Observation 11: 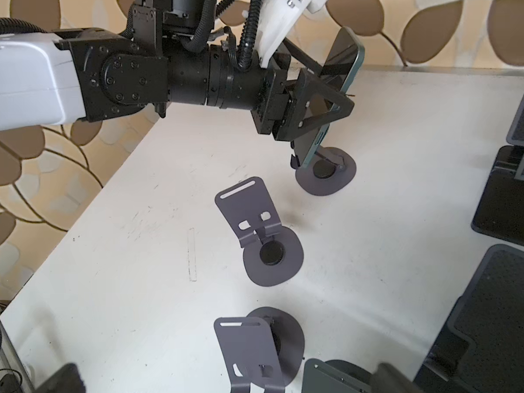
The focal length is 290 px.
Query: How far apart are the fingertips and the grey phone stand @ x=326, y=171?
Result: 38.6 cm
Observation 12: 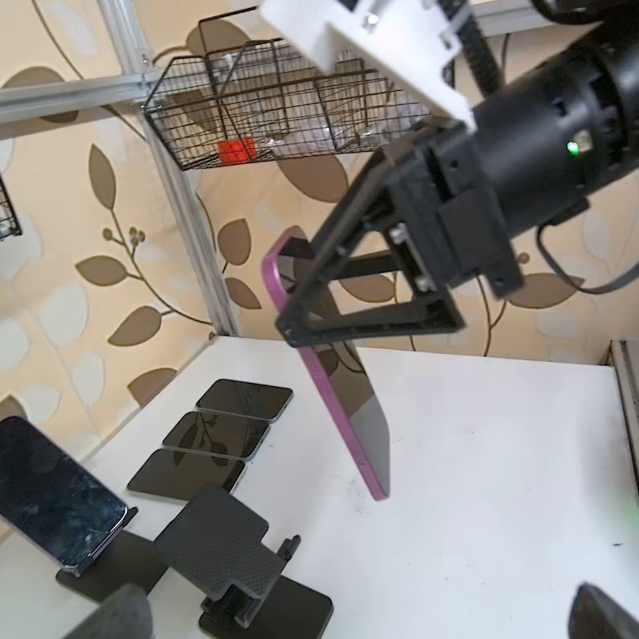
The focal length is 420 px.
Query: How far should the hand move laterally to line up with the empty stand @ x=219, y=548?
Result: 11.2 cm to the left
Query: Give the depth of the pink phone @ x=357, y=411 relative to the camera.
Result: 22.8 cm
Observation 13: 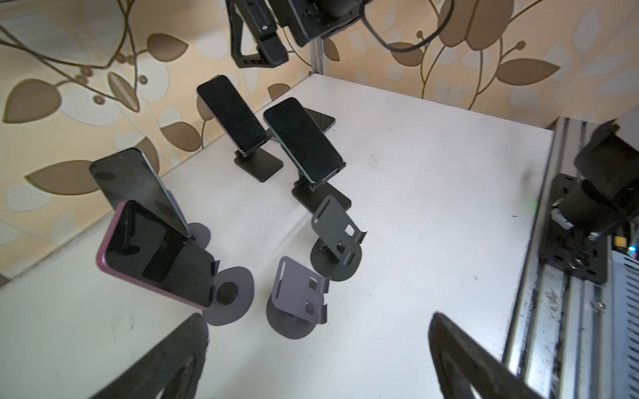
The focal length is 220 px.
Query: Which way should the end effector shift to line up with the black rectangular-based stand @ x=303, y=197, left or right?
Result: left
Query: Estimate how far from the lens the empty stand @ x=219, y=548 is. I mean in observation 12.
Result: 34.3 cm
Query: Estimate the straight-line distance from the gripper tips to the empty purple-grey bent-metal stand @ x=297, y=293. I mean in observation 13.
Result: 19.3 cm
